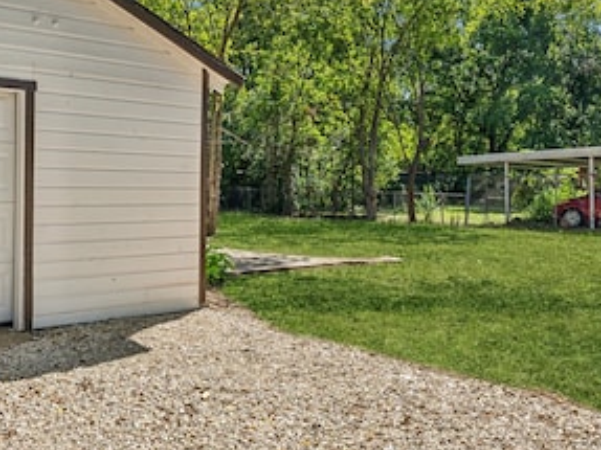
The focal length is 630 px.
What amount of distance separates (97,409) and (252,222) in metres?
16.8

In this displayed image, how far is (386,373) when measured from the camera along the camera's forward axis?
517 cm

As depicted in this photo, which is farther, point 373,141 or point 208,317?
point 373,141

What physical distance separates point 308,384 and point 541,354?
2.33 m

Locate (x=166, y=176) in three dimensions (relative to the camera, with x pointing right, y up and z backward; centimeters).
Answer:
(-146, 52, -669)

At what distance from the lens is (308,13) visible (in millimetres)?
19791

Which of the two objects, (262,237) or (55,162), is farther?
(262,237)

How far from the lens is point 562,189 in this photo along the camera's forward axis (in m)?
24.4

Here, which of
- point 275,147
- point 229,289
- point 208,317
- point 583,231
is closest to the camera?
point 208,317

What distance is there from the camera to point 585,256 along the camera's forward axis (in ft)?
43.0

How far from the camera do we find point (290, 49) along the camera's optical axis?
20.6 meters

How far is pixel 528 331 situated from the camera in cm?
686

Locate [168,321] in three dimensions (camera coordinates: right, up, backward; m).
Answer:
(-1.38, -0.99, -6.46)

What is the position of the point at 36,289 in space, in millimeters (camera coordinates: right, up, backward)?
(-2492, -619, -5670)

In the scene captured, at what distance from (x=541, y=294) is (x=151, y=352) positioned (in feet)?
18.4

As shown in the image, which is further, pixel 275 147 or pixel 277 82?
pixel 275 147

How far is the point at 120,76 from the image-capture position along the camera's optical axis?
6144mm

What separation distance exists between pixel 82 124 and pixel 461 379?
398 centimetres

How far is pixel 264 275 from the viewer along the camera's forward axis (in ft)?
31.8

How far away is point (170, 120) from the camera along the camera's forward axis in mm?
6650

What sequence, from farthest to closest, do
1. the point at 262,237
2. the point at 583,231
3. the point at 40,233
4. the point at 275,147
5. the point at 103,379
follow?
1. the point at 275,147
2. the point at 583,231
3. the point at 262,237
4. the point at 40,233
5. the point at 103,379

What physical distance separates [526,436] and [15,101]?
479 cm

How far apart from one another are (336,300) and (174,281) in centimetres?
214
